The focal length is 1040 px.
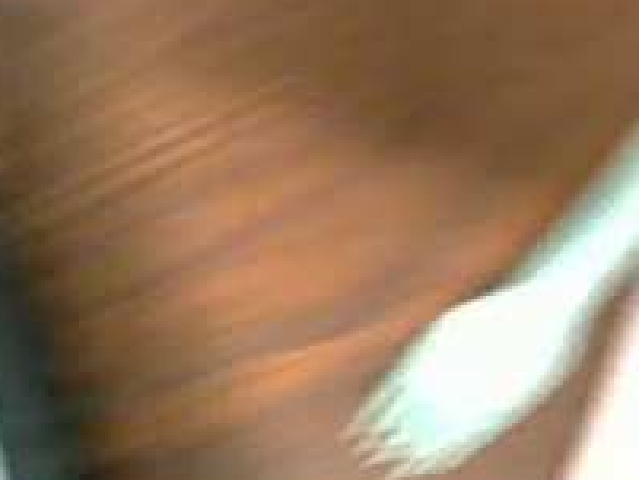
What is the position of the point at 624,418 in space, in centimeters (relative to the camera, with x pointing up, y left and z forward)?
(-4.7, -7.9, 27.1)

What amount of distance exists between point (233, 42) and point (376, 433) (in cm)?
12.1

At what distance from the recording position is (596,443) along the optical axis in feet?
0.888

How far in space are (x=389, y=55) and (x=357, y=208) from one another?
0.045m

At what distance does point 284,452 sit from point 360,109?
0.099 meters

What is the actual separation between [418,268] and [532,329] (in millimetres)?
35

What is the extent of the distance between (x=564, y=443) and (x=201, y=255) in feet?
0.367

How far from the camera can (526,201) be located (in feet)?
0.935

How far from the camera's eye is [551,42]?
292 millimetres

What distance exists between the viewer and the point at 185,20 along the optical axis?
12.17 inches

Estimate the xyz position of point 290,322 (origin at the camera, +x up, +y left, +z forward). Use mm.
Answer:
(-23, 8, 288)

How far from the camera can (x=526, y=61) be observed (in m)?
0.292

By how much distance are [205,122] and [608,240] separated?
11.8cm

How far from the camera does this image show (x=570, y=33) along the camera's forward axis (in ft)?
0.958

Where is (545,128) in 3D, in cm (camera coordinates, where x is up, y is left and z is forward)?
(3.0, -6.2, 28.8)

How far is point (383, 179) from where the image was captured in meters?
0.292

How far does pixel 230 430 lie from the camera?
0.284 meters

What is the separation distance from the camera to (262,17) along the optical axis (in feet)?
1.004
